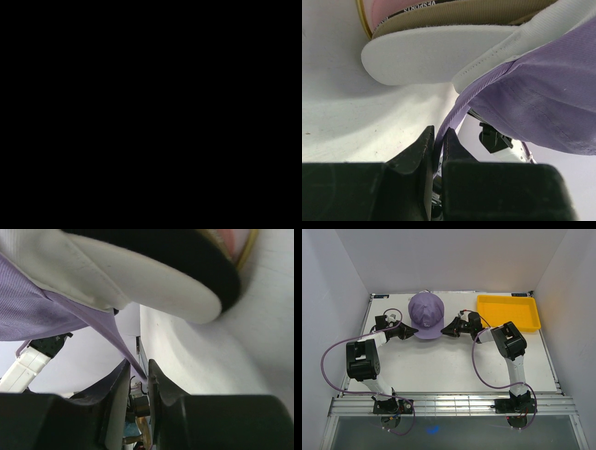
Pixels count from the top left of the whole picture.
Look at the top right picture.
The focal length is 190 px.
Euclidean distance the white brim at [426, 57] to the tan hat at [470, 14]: 4.2 cm
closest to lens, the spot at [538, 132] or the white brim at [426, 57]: the white brim at [426, 57]
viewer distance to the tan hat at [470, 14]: 10.5 cm
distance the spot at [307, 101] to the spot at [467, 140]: 86.4 cm
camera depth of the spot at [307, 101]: 14.4 cm
